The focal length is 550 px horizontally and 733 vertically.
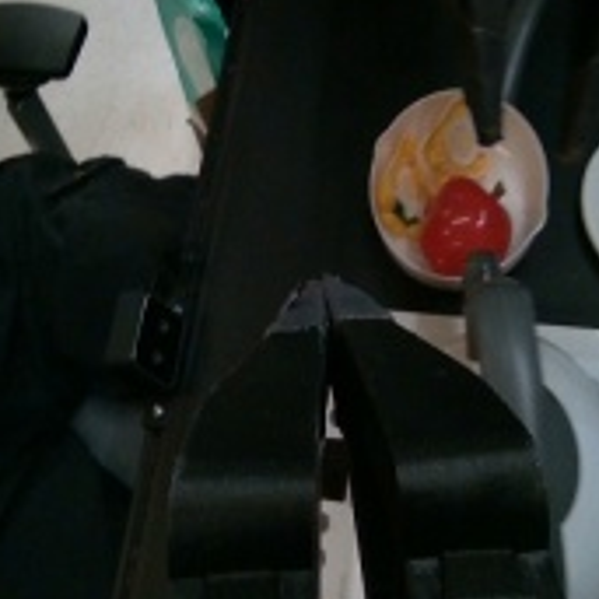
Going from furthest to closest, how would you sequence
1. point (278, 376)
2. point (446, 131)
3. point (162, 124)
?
point (162, 124), point (446, 131), point (278, 376)

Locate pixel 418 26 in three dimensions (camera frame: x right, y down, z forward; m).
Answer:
(0.108, -0.185, 0.482)

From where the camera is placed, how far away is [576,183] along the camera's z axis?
38.9 centimetres

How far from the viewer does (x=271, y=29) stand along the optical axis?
0.534 meters

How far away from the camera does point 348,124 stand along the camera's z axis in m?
0.466

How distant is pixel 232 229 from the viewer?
462 millimetres

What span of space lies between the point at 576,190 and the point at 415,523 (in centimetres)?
37.2

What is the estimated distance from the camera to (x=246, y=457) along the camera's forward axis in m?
0.077

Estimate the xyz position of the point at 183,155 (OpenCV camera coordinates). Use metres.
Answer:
(-0.348, -0.325, 1.639)

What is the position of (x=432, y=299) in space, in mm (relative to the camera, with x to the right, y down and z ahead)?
(94, 0, 389)

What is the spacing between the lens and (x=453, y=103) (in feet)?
1.318

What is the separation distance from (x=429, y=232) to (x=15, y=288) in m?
0.504

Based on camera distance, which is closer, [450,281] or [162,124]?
[450,281]

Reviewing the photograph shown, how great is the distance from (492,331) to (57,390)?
0.589 metres

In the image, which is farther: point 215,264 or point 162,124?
point 162,124

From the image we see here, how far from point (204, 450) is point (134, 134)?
1769 mm

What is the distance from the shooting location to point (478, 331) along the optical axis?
0.219m

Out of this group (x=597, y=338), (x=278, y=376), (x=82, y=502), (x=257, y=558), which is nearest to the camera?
(x=257, y=558)

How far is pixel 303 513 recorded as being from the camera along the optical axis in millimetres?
72

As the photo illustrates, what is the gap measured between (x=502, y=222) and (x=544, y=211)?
3.0cm

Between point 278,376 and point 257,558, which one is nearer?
point 257,558

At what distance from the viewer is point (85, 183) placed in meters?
0.713

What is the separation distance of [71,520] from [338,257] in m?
0.387
